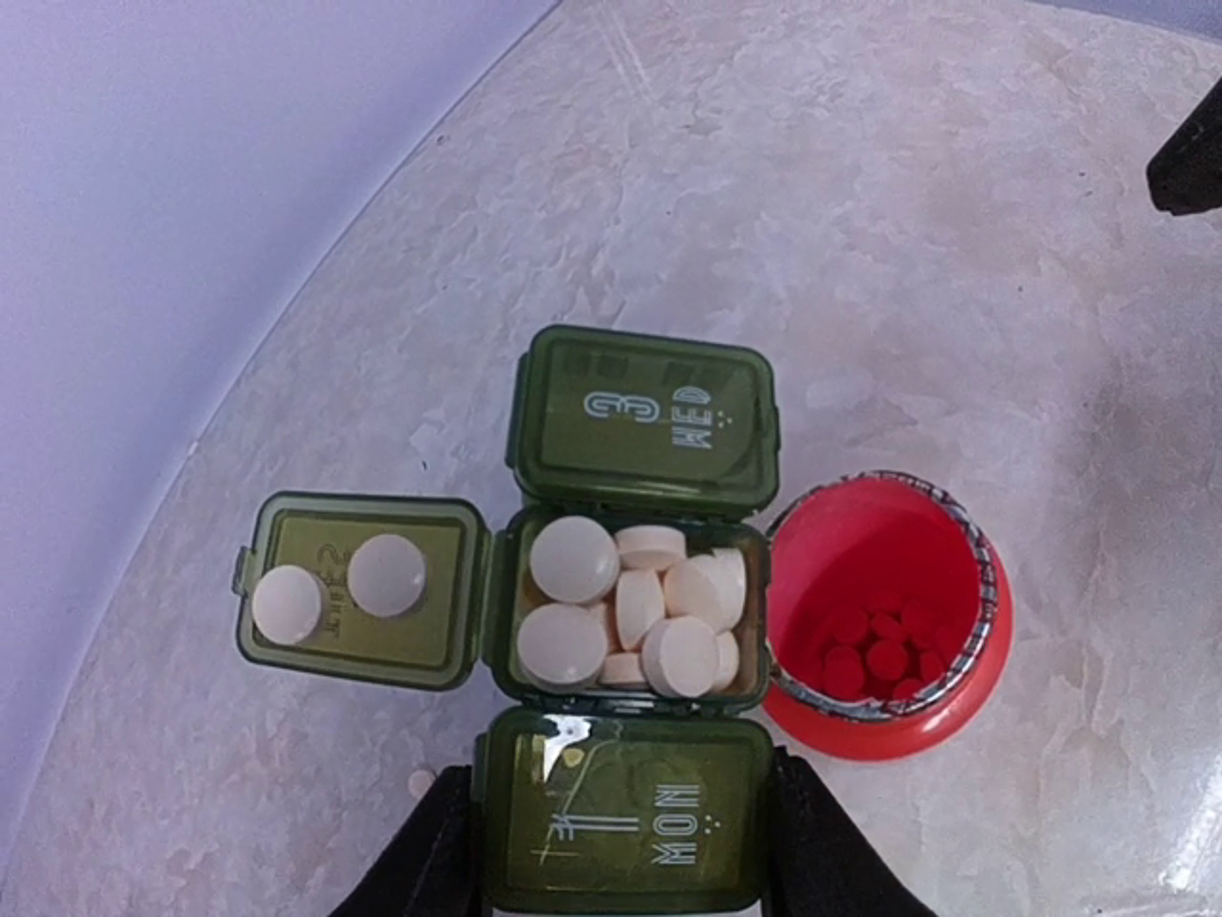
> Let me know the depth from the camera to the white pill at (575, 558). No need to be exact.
The white pill at (575, 558) has a depth from the camera of 92 mm.
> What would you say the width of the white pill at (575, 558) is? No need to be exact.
Measured across, the white pill at (575, 558) comes to 12 mm.
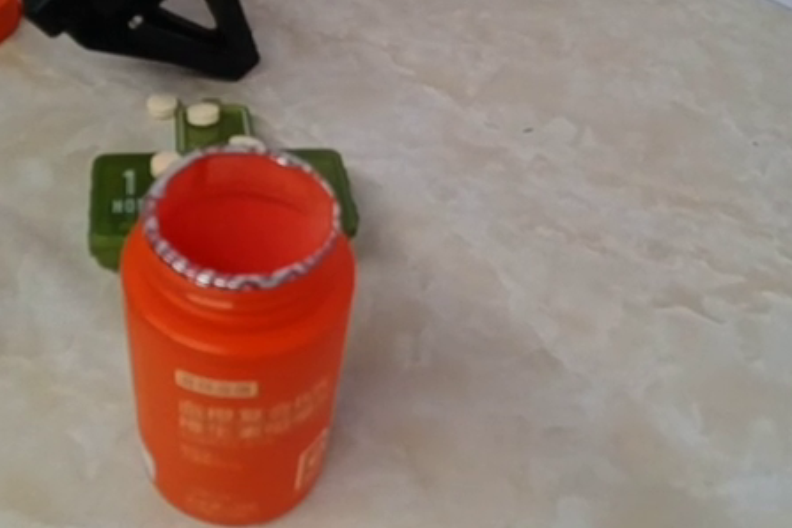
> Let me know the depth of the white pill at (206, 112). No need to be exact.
The white pill at (206, 112) has a depth from the camera of 345 mm.
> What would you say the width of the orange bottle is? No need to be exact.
Measured across, the orange bottle comes to 49 mm.
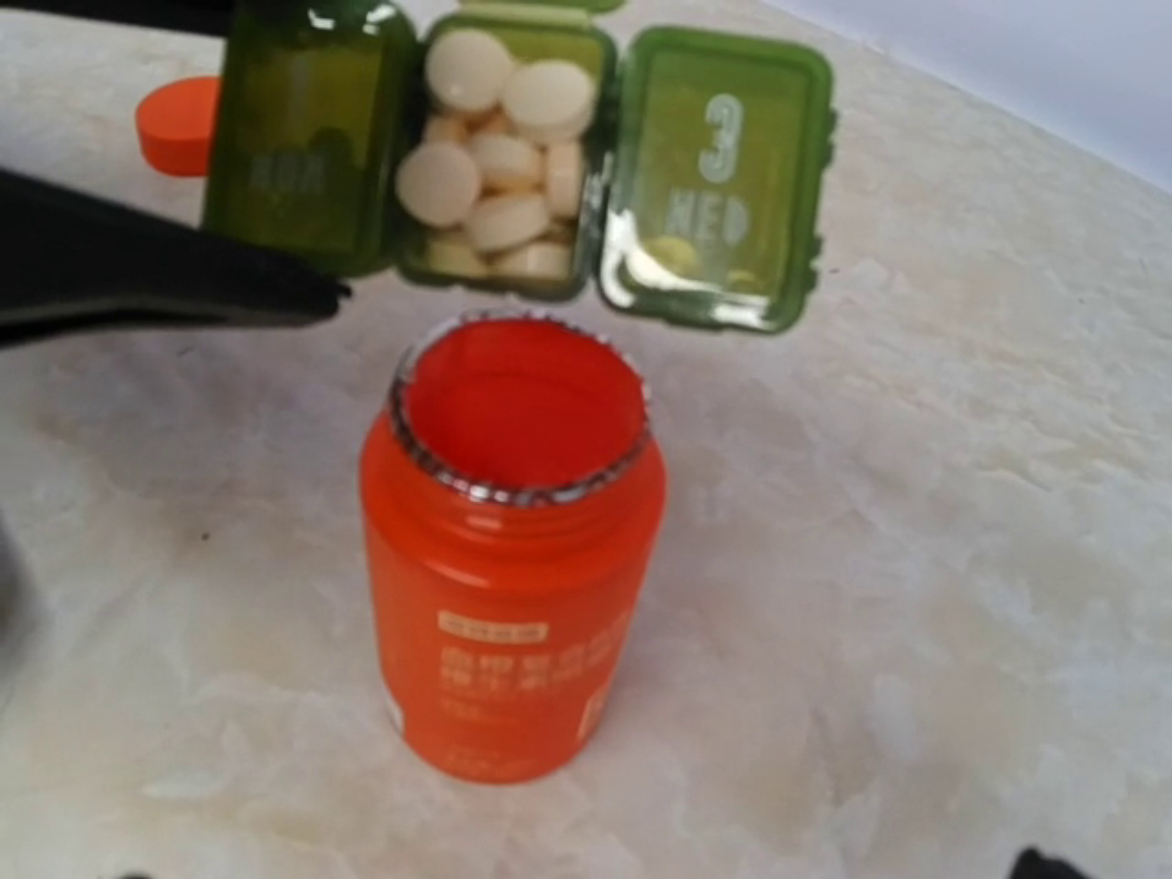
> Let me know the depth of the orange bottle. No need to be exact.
The orange bottle has a depth from the camera of 137 mm.
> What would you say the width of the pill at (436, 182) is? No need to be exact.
Measured across, the pill at (436, 182) comes to 12 mm.
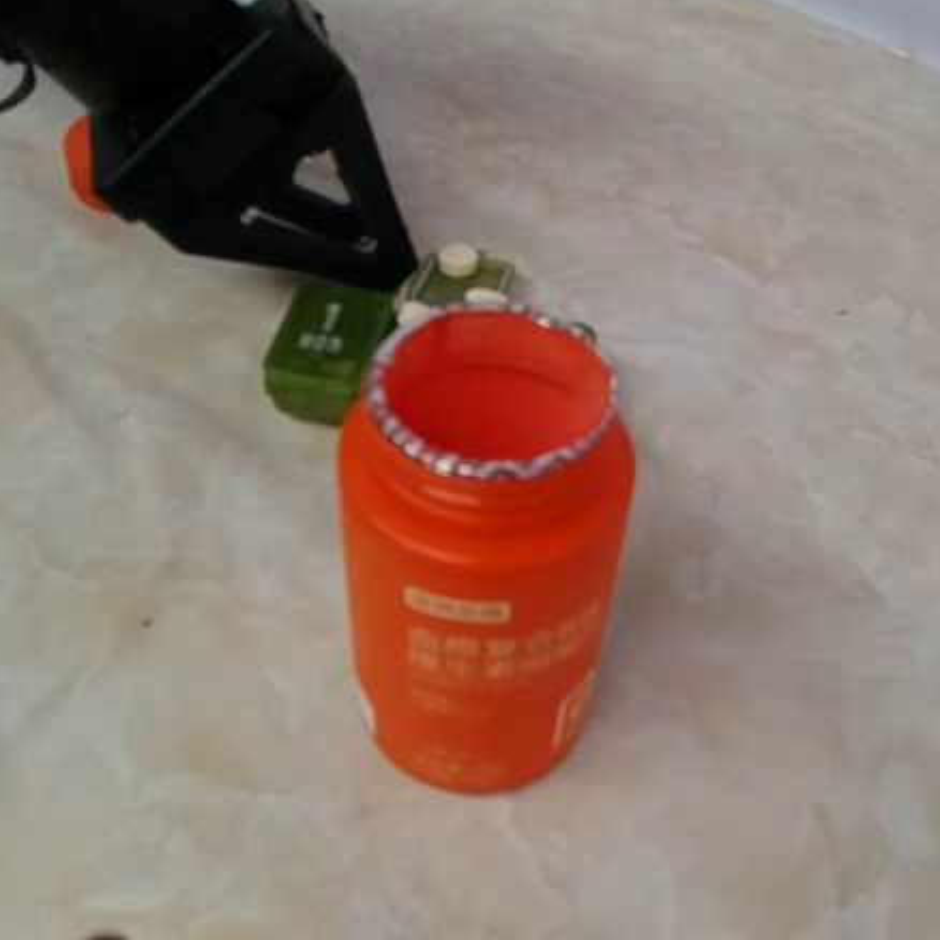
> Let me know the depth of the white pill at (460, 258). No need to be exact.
The white pill at (460, 258) has a depth from the camera of 341 mm.
